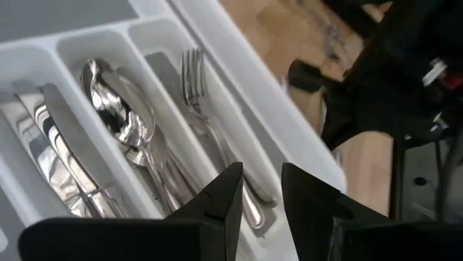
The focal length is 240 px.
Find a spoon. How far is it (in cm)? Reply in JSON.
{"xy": [124, 109], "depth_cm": 19.7}
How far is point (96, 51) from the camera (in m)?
0.210
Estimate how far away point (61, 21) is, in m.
0.239
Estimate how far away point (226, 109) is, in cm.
25.3
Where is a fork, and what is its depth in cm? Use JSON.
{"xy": [192, 75], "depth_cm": 24.2}
